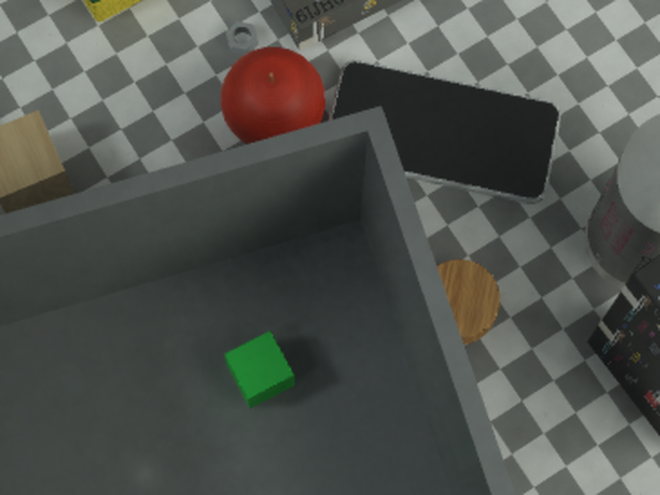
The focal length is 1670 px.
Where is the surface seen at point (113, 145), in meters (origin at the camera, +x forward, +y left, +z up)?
(1.107, 0.144, 0.068)

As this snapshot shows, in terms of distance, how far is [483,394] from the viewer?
1.06 meters

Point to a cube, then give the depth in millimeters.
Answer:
(259, 369), 1029 millimeters

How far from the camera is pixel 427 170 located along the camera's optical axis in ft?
3.59

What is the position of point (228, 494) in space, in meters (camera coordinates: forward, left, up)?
(1.040, 0.063, -0.153)

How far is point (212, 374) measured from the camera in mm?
1061

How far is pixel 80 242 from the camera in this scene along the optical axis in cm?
96.2

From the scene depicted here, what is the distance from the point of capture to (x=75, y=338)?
106.7cm

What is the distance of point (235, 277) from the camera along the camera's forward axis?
42.48 inches

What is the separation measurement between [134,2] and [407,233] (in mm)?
323

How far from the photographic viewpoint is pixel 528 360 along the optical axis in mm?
1068

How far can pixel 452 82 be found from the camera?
1113 millimetres
